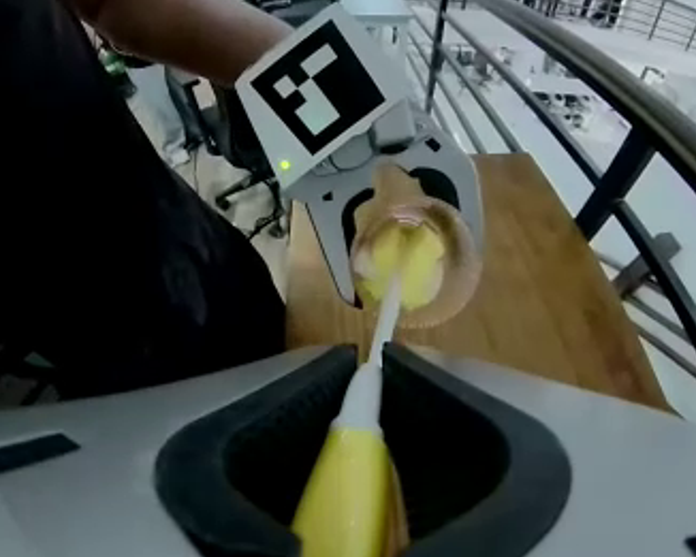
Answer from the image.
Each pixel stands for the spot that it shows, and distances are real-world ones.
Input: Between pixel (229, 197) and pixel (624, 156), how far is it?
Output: 72.4 inches
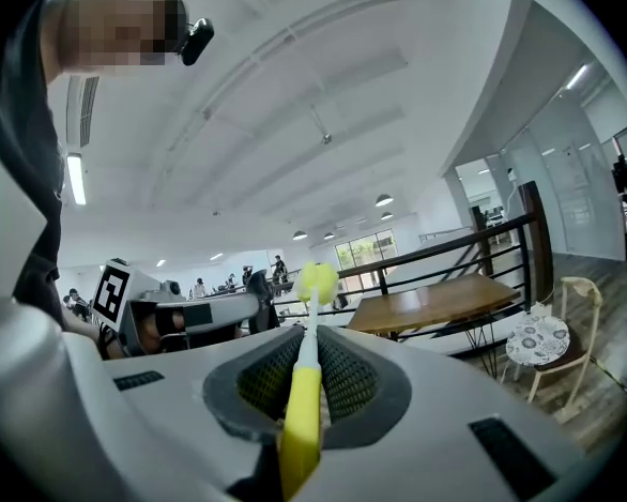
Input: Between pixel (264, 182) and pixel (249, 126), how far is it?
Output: 76.5 inches
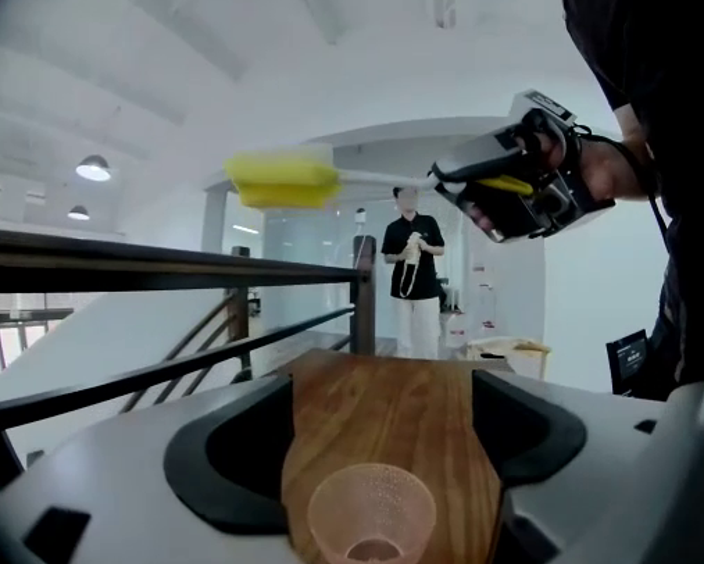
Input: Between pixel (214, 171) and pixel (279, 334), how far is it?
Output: 105.6 inches
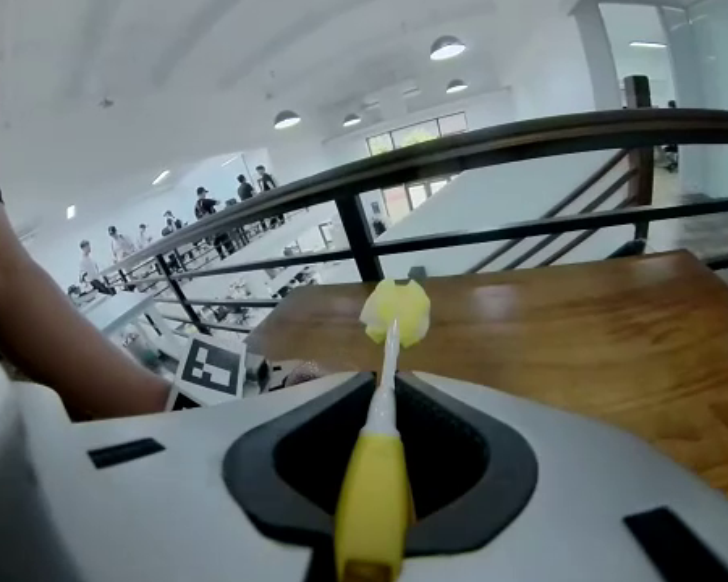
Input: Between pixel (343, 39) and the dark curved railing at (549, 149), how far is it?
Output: 209.7 inches
